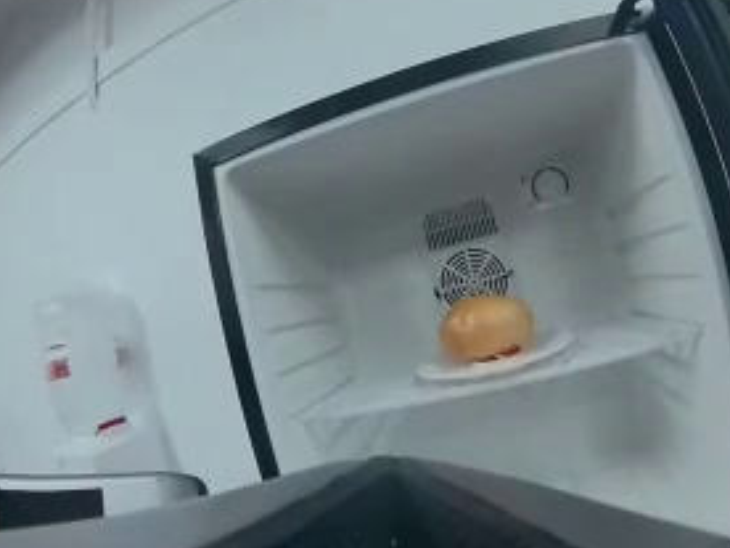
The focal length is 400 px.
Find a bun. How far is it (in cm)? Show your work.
Pixel: (487, 326)
Edge pixels: (440, 329), (532, 329)
Apparent size = 532 - 440 = 92 px
True size ≈ 8.8 cm
Distance = focal length * true size / apparent size = 400 * 8.8 / 92 = 38.3 cm
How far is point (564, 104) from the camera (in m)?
0.344
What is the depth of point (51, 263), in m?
1.318
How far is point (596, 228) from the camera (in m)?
0.457
